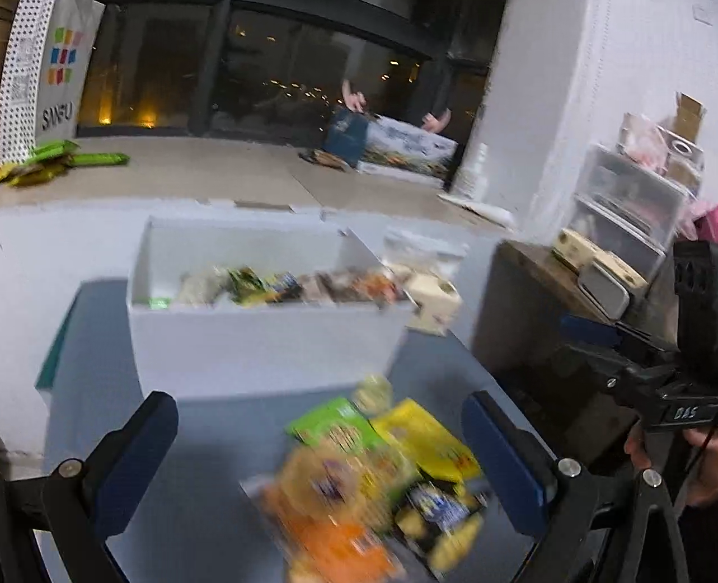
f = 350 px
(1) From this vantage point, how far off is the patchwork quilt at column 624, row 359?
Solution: I can't find the patchwork quilt in this picture.
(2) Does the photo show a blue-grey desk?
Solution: yep
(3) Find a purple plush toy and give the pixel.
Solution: The camera can't see the purple plush toy from here.
